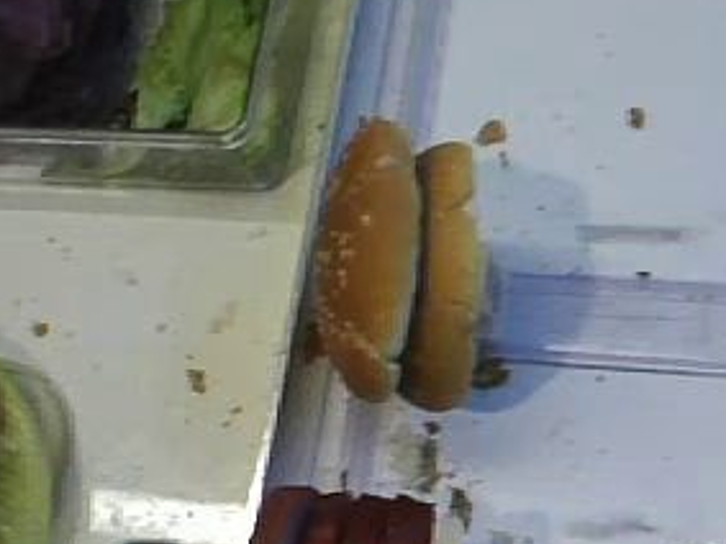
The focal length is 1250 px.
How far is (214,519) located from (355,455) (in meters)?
0.06

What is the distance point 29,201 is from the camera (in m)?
0.53

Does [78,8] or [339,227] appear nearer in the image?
[339,227]

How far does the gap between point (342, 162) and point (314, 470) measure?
12.0 cm

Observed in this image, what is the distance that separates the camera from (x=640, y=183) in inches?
18.44

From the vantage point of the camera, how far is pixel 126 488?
1.530ft

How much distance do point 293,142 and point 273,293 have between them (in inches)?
2.62

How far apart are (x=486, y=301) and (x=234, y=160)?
11.9 centimetres

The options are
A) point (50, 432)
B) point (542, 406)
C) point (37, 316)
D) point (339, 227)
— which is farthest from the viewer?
point (37, 316)

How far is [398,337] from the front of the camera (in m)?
0.37

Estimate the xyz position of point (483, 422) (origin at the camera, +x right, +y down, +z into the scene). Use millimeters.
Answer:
(43, 54, 445)

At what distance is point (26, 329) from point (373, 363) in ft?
0.61

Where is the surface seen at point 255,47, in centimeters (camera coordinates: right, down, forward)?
(-4.1, -8.7, 49.3)

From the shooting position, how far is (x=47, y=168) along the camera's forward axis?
53.3 cm

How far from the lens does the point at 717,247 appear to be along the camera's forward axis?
17.70 inches

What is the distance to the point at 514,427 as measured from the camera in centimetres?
44.1

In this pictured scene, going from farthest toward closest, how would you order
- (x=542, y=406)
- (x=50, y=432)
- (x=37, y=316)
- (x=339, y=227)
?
(x=37, y=316)
(x=50, y=432)
(x=542, y=406)
(x=339, y=227)

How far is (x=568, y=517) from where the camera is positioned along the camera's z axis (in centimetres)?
42.3

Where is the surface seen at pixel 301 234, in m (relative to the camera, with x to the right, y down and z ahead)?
(-0.024, -0.015, 0.493)

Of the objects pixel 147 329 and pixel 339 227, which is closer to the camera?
pixel 339 227

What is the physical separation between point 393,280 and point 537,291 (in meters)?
0.11

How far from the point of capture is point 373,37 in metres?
0.53
